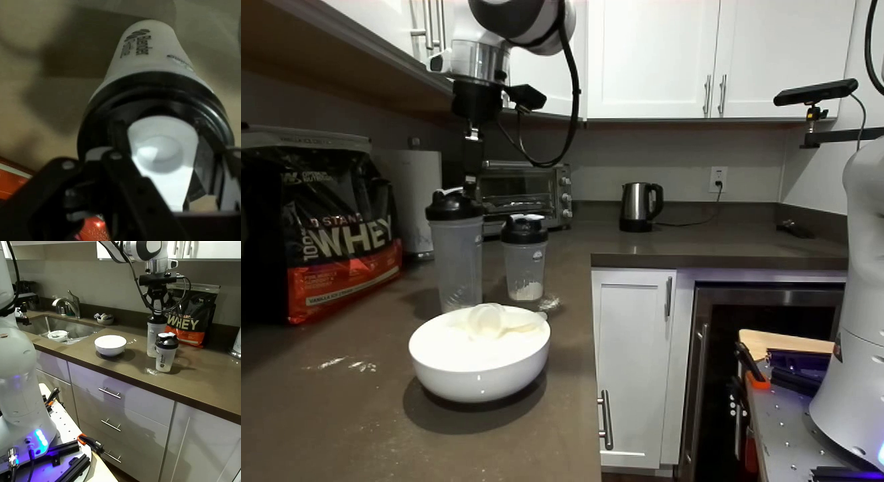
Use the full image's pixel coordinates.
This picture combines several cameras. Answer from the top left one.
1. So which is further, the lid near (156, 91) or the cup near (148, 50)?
The cup.
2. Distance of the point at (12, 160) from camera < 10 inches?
No.
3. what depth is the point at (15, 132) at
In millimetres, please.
Approx. 440 millimetres.
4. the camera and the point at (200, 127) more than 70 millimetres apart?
Yes.
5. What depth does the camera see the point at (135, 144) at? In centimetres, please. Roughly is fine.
Approx. 16 centimetres.
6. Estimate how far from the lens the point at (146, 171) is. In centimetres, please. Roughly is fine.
Approx. 17 centimetres.
